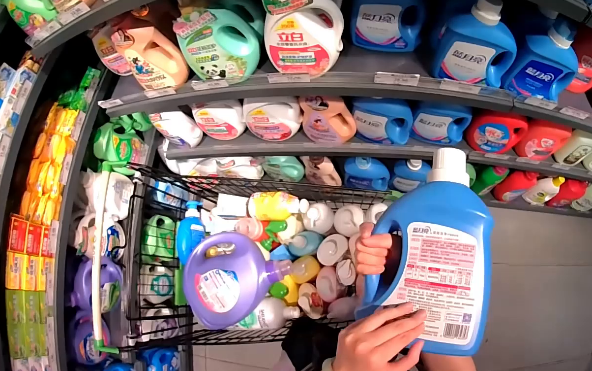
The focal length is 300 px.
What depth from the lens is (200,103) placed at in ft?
3.199

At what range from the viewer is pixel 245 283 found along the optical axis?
2.469 feet

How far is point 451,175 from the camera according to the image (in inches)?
14.22

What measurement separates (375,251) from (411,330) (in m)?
0.125

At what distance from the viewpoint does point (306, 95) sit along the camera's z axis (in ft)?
2.877

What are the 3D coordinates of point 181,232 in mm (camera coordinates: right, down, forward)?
(-352, 133, 873)

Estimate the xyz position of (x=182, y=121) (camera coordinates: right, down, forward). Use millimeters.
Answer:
(-414, -238, 1032)

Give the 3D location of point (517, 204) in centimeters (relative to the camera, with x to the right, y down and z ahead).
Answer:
(120.2, 6.7, 133.0)

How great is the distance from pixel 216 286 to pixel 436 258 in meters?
0.594

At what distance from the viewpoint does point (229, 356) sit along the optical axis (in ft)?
4.740

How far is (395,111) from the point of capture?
2.876ft

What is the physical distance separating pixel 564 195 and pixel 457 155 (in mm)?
1387

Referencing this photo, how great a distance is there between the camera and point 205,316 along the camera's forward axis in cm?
74.2

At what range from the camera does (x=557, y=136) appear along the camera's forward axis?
0.764 m

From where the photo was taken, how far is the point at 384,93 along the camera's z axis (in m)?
0.764

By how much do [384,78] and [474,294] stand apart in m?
0.537

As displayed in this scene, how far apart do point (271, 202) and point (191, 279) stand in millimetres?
308

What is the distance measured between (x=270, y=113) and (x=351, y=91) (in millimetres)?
322
